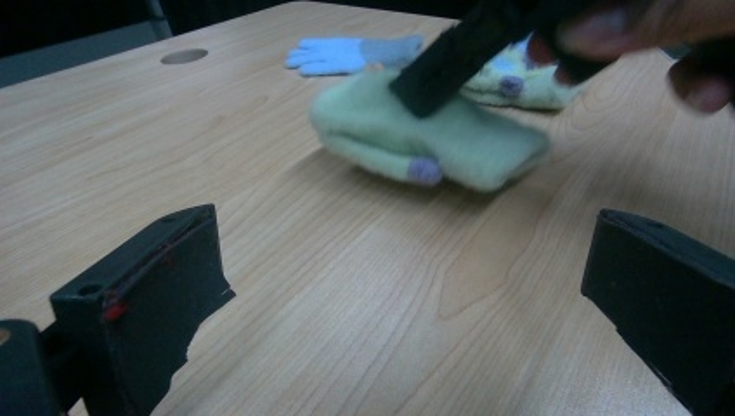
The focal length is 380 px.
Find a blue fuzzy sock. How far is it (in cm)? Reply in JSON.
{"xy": [325, 56], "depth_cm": 35.4}
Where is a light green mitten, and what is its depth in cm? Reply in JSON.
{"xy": [465, 144], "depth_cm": 17.5}
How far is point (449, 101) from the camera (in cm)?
18.4
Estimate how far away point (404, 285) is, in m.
0.156
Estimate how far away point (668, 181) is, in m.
0.199
